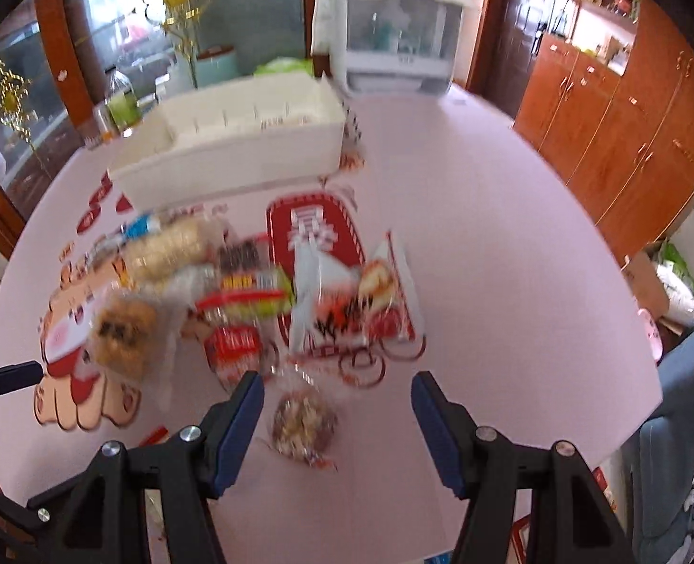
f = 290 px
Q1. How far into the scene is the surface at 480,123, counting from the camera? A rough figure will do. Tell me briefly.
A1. The surface at 480,123 is at a depth of 50cm.

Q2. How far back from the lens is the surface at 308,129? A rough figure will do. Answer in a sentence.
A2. The camera's distance to the surface at 308,129 comes out to 29cm.

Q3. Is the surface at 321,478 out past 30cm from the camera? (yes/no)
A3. no

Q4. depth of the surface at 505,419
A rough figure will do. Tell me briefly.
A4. The surface at 505,419 sits 21cm from the camera.

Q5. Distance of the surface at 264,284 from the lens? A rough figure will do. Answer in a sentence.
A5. The photo places the surface at 264,284 at a depth of 24cm.

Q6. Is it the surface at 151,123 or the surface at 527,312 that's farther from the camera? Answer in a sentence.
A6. Of the surface at 151,123 and the surface at 527,312, the one farther from the camera is the surface at 151,123.

